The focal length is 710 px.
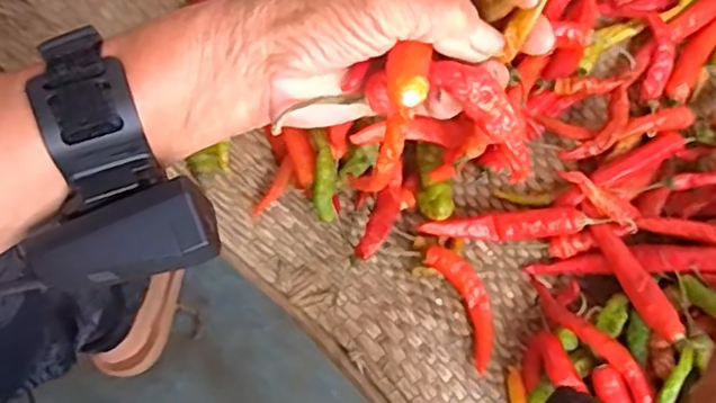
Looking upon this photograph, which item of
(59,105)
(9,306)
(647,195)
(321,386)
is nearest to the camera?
(59,105)

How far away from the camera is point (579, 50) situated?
0.457 metres

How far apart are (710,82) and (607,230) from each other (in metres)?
0.151

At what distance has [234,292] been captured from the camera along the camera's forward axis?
2.510 ft

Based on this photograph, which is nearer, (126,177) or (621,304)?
(126,177)

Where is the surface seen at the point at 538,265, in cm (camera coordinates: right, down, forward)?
(11.3, 4.0, 44.4)

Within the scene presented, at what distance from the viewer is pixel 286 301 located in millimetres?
407

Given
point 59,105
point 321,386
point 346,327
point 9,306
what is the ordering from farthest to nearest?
point 321,386
point 346,327
point 9,306
point 59,105

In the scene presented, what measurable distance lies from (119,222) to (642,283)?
28.8 centimetres

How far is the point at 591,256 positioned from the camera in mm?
436

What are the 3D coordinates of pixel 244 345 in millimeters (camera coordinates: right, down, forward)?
(-118, 150, 742)

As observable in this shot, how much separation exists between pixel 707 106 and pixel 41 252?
42.9 centimetres

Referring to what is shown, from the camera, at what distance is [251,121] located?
0.298 metres

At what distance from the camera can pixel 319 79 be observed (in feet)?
0.952

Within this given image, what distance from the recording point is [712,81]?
1.613ft

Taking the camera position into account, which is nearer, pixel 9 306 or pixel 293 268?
pixel 9 306

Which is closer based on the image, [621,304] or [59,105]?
[59,105]

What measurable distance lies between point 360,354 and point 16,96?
0.227m

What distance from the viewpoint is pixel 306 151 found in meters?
0.419

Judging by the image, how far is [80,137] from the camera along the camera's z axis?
0.266m

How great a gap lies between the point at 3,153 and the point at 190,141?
0.070 meters

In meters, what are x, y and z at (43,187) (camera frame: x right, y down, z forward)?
(-0.122, -0.005, 0.274)

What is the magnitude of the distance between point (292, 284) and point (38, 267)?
0.155 metres
